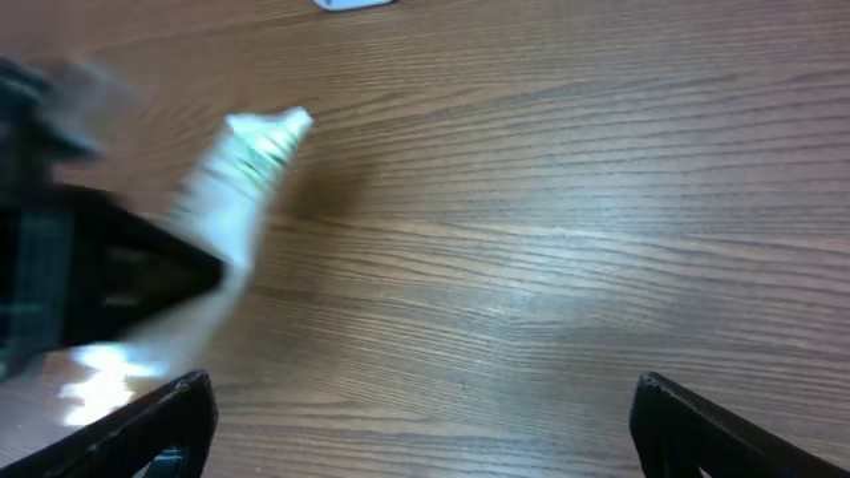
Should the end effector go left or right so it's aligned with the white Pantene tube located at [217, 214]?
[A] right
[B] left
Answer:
[B] left
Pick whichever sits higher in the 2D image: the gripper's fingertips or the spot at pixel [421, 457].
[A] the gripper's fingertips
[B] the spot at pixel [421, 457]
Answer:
[A] the gripper's fingertips
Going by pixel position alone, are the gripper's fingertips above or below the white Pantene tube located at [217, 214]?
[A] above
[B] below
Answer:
[B] below
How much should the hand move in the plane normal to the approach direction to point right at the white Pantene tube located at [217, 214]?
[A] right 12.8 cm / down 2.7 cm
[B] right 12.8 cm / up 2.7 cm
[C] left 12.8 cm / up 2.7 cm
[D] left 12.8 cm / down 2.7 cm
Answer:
[D] left 12.8 cm / down 2.7 cm
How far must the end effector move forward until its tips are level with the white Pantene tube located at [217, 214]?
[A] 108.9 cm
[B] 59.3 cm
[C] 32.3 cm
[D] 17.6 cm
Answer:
[D] 17.6 cm
